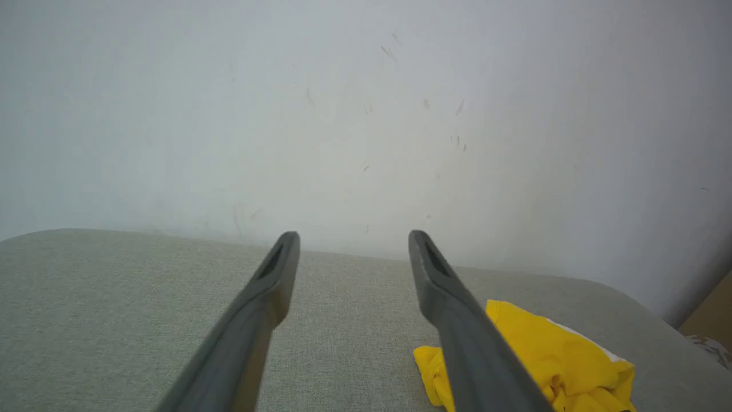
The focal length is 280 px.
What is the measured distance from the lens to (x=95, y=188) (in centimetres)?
50.8

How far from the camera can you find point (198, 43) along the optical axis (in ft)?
1.435

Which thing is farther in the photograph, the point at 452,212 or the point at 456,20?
the point at 452,212

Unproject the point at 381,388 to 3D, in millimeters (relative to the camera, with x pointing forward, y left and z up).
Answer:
(252, -17, -169)

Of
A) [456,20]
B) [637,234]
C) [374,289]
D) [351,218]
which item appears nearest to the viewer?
[374,289]

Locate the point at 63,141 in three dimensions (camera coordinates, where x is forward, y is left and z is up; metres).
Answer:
(0.469, 0.519, 0.100)

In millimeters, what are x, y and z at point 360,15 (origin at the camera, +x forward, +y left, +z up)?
(446, 4, 291)

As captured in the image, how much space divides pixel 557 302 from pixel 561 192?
264 mm

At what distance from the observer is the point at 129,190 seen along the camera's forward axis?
51.7cm

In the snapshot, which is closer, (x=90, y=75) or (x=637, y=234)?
(x=90, y=75)

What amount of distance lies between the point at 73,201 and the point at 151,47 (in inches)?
13.04

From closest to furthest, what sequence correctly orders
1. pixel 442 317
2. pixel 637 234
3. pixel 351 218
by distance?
pixel 442 317
pixel 351 218
pixel 637 234

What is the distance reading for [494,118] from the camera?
529mm

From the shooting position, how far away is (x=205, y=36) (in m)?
0.435

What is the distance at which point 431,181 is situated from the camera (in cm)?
56.6

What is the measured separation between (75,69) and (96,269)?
338 millimetres

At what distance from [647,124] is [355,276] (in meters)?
0.677

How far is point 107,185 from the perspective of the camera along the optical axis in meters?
0.508

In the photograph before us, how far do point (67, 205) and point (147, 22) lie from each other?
1.235 feet

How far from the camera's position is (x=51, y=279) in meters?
0.302

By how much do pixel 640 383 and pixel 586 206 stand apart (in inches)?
16.09

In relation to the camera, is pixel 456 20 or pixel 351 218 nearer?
pixel 456 20

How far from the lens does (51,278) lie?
303 mm
